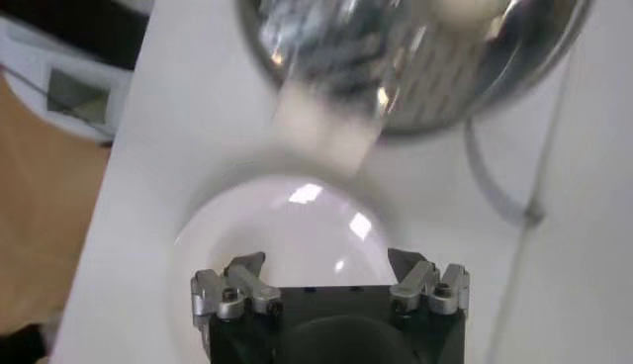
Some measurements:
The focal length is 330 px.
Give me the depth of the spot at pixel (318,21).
Looks like 30.9 cm.
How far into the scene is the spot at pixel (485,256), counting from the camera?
Approximately 47.4 cm.
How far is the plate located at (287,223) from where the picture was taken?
About 44.8 cm.
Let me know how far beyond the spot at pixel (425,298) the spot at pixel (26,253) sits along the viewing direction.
Looks like 96.6 cm.
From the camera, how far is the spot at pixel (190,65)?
The depth is 44.7 cm.
